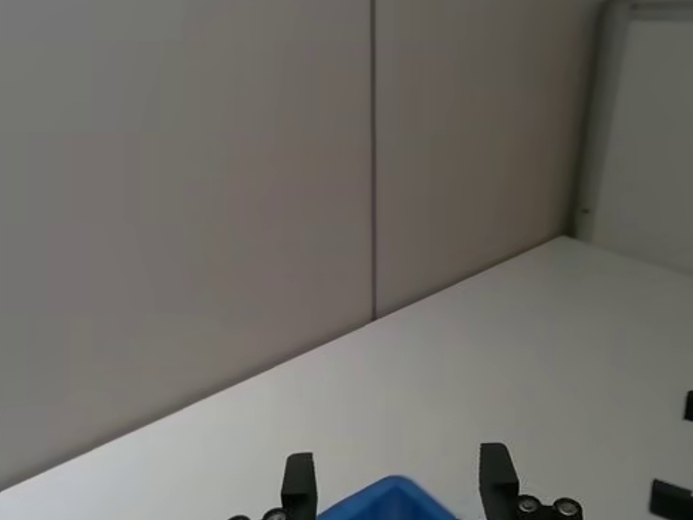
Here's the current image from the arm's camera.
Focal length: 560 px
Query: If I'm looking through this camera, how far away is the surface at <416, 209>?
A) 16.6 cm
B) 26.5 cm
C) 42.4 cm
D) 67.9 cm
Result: D
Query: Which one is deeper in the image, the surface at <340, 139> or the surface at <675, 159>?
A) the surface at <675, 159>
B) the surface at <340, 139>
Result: A
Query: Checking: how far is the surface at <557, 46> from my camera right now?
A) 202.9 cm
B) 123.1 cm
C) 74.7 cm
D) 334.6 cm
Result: C
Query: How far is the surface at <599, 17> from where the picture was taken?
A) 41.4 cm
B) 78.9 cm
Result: B
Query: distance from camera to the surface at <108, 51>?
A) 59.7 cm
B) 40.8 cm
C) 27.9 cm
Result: B
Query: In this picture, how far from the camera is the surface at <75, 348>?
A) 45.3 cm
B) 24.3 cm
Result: A
